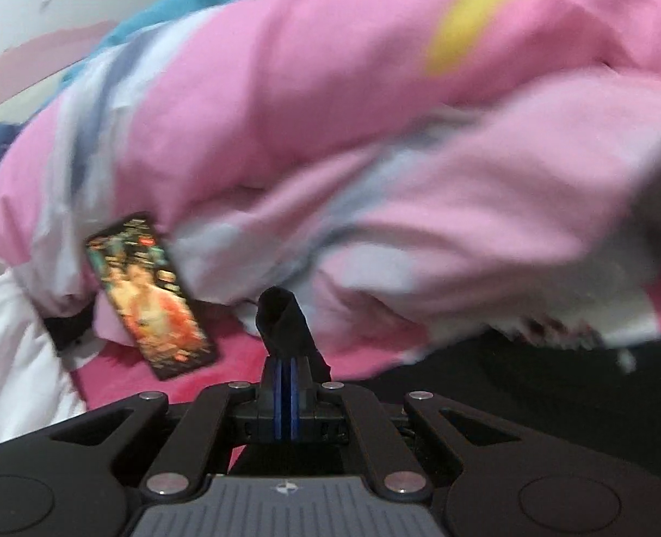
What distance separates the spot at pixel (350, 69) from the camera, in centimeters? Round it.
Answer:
23
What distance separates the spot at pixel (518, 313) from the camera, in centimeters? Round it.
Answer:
26
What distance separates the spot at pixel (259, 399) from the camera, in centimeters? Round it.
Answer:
10
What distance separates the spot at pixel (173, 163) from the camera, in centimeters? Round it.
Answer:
27
